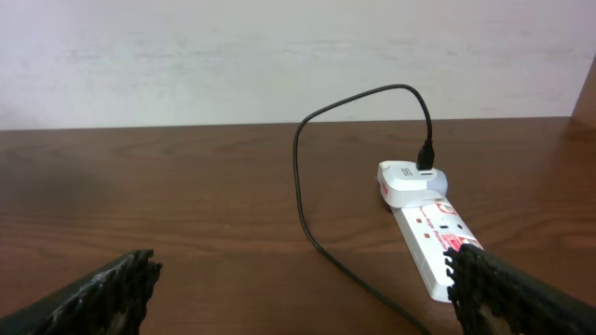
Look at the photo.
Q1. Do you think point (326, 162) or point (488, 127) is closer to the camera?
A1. point (326, 162)

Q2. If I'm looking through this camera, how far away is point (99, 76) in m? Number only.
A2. 0.572

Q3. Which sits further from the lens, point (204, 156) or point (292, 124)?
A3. point (292, 124)

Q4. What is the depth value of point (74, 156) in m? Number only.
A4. 0.527

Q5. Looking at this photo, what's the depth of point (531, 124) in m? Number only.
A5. 0.570

